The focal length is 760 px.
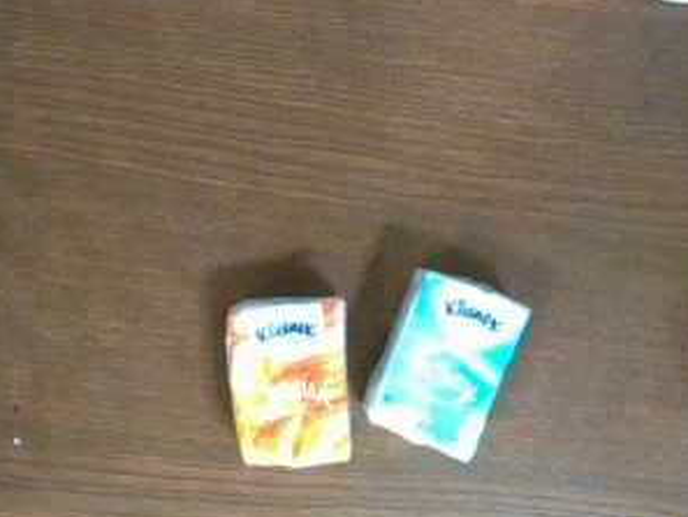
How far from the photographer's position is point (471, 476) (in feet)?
1.243

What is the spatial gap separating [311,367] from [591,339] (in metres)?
0.141

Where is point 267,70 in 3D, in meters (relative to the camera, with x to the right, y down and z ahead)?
(-0.038, -0.091, 0.370)

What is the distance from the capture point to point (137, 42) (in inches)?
14.29

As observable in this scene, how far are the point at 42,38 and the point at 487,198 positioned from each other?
0.758ft

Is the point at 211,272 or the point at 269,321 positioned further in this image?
the point at 211,272

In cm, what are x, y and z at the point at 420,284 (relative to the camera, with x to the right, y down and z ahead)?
(3.4, 1.2, 35.2)

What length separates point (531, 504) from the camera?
382mm

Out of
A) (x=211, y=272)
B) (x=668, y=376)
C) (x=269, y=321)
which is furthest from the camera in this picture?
(x=668, y=376)

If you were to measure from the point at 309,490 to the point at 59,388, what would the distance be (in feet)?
0.442

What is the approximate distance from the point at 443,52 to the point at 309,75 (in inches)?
2.58

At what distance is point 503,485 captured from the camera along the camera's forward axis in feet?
1.248

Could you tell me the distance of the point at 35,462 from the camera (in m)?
0.356

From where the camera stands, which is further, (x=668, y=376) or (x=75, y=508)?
(x=668, y=376)

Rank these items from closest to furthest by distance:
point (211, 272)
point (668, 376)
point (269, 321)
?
point (269, 321) < point (211, 272) < point (668, 376)

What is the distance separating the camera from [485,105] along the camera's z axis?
381mm

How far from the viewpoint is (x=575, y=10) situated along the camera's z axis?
386 millimetres

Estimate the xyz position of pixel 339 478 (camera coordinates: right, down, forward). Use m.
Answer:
(-0.003, 0.110, 0.372)

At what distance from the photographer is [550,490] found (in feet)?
1.257

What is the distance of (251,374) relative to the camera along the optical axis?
344 mm

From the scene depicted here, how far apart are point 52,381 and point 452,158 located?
22.6cm

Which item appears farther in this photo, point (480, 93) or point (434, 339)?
point (480, 93)

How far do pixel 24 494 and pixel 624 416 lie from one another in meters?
0.301
